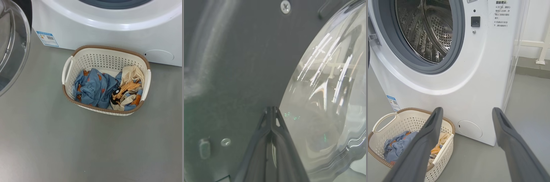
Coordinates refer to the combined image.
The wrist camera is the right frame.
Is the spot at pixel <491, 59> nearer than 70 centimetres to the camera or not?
Yes.

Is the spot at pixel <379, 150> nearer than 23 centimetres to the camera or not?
No.

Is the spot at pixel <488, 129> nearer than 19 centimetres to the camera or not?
No.

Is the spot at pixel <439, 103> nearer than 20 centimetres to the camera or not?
No.

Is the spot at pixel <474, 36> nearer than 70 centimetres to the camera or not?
Yes.

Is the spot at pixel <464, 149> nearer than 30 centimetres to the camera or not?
No.

